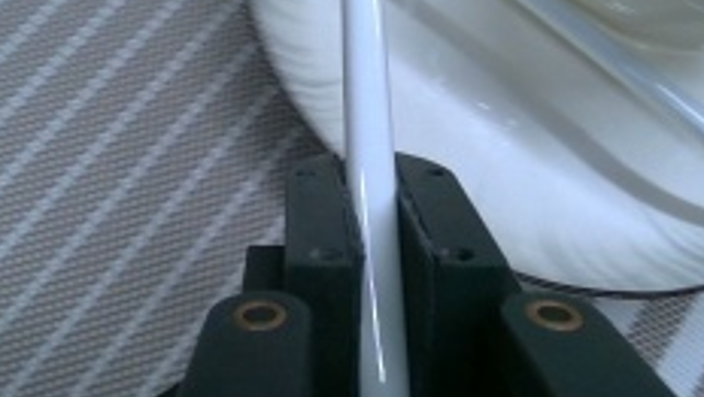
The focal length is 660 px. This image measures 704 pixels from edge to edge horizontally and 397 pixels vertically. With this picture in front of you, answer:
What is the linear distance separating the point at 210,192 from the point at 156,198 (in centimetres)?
1.4

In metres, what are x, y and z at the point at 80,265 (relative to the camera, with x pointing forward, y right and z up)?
(0.165, -0.070, -0.017)

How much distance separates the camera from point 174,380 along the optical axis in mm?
163

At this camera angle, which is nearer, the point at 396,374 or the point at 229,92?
the point at 396,374

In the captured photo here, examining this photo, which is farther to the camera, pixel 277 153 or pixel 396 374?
pixel 277 153

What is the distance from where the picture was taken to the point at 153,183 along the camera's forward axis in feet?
0.565

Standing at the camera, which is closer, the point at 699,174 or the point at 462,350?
the point at 462,350

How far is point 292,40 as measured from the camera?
166 mm

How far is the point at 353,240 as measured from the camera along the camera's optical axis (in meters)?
0.083

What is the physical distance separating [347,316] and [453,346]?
0.013 metres

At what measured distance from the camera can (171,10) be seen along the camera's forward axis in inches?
7.22

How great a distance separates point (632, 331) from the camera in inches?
7.25

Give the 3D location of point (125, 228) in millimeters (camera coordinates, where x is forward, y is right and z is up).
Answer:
(169, -59, -8)

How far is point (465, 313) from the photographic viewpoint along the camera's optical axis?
78mm

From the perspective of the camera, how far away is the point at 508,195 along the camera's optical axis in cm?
17.8

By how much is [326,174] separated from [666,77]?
0.446 ft

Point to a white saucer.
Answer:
(392, 98)

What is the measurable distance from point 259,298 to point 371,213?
25 millimetres
